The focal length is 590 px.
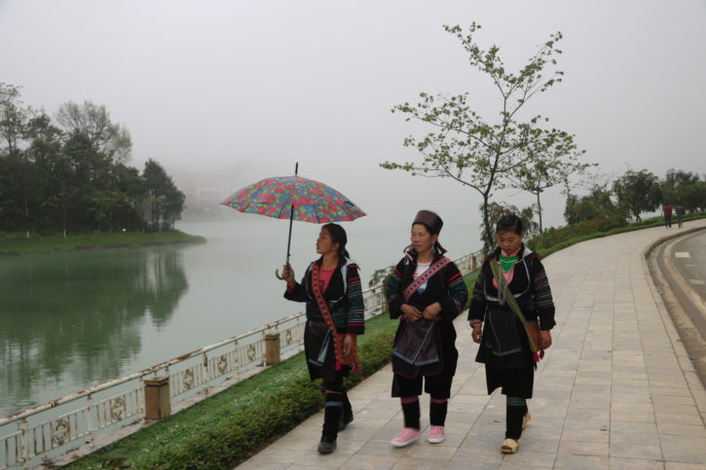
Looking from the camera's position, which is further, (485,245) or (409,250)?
(485,245)

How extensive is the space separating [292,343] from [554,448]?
27.9 ft

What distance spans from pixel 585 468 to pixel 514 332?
3.15 ft

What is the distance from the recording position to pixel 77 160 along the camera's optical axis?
6359cm

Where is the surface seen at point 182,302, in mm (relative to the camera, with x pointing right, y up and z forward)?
(-8367, -3299, 28859)

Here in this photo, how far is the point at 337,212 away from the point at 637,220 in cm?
4074

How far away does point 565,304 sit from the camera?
11562 mm

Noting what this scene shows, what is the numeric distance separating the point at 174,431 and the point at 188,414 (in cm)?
138

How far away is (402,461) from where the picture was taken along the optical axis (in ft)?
13.2

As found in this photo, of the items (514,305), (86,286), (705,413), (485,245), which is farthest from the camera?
(86,286)

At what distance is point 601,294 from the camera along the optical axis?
12.6m

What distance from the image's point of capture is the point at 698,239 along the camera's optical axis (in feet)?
84.2

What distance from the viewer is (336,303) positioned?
14.1ft

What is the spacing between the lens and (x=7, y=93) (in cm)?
6053

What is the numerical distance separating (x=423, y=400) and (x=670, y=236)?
84.8ft

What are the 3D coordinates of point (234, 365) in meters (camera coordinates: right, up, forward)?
(-2.08, -2.28, 10.29)

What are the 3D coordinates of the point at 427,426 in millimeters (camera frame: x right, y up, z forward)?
(604, -1546, 4738)

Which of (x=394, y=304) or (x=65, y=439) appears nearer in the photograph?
(x=394, y=304)

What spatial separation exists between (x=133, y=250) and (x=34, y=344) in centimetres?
4506

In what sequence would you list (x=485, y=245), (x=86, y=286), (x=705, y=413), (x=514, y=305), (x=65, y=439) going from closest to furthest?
(x=514, y=305), (x=705, y=413), (x=65, y=439), (x=485, y=245), (x=86, y=286)

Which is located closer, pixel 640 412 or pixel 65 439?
pixel 640 412

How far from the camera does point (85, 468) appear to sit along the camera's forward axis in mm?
5961

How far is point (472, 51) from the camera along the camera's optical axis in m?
16.8
